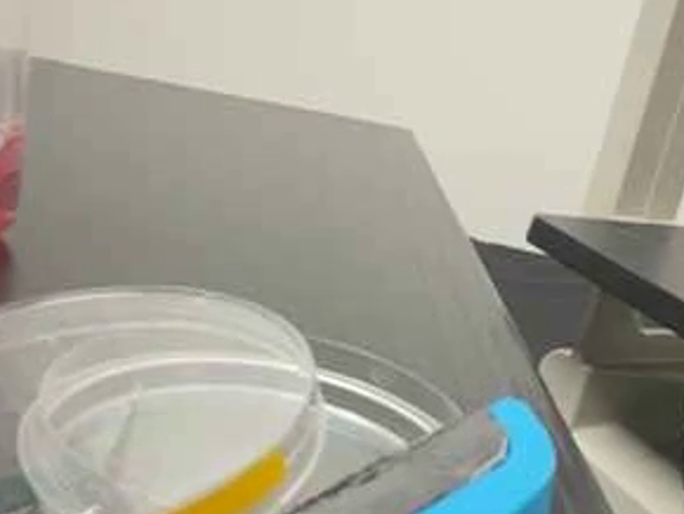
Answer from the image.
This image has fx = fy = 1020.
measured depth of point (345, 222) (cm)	47.6
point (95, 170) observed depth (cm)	47.9
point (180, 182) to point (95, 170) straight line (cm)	3.8
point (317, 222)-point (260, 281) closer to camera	point (260, 281)
